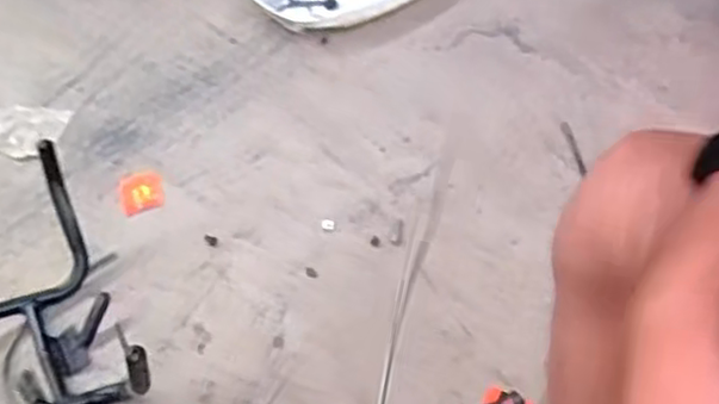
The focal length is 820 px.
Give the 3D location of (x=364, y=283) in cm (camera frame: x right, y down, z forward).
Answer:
(0.6, 9.4, 94.9)

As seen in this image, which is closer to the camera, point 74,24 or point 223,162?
point 223,162

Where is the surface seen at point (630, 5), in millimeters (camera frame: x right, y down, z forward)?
(418, -303, 1268)

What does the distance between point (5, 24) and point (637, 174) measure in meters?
1.298

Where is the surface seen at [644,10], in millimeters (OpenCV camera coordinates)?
(437, -293, 1255)

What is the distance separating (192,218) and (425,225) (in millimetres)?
299

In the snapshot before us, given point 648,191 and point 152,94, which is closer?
point 648,191

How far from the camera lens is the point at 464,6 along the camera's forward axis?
130.5 centimetres

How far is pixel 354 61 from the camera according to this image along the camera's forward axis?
4.067ft

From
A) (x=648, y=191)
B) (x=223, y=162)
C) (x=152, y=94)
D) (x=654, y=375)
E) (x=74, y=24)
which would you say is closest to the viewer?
(x=654, y=375)

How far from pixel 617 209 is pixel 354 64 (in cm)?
87.5

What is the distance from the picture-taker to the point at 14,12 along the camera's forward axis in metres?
1.472

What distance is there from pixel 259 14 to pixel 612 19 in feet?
1.806

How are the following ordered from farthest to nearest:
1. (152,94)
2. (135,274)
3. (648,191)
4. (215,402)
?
(152,94), (135,274), (215,402), (648,191)

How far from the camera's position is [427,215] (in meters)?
1.014

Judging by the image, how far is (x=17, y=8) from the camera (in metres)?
1.475

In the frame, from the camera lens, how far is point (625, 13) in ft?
4.109

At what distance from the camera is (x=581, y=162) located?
1066 mm

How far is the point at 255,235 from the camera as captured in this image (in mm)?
1023

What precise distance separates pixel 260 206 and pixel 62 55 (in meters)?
0.506

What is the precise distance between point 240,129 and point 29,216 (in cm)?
29.6

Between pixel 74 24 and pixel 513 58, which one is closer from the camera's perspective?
pixel 513 58

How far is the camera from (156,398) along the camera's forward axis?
0.869m
